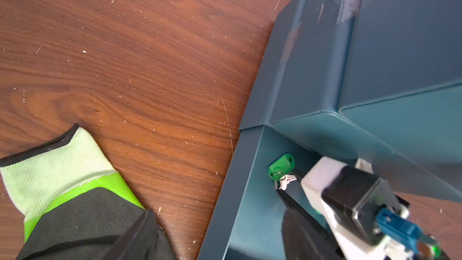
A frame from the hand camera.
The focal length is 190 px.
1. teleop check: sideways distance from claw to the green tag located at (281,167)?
Right by 8.9 cm
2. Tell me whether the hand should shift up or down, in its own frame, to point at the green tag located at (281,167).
Down
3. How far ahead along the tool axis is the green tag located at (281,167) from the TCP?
Roughly 13.9 cm
